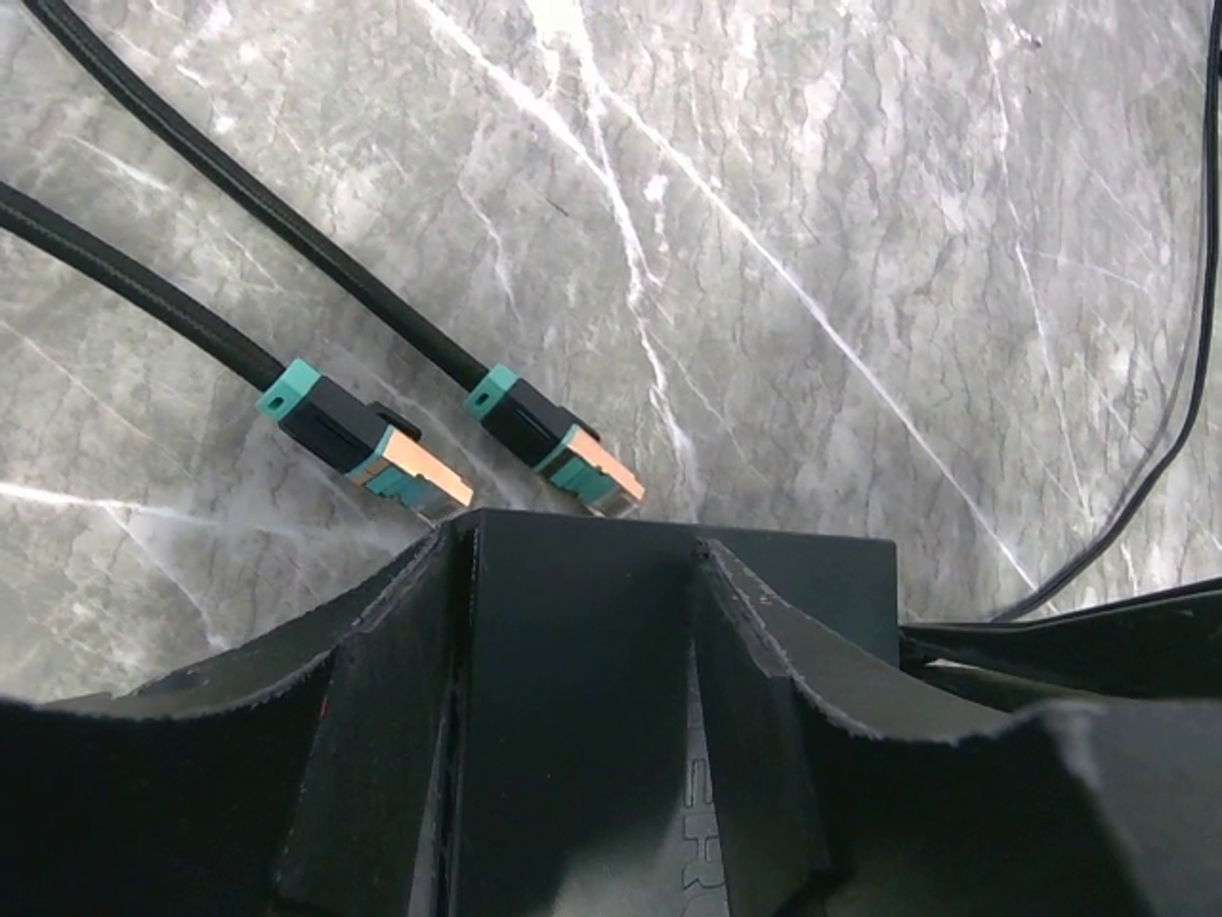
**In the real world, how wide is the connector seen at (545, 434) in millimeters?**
14 millimetres

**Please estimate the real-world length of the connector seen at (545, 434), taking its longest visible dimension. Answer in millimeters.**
44 millimetres

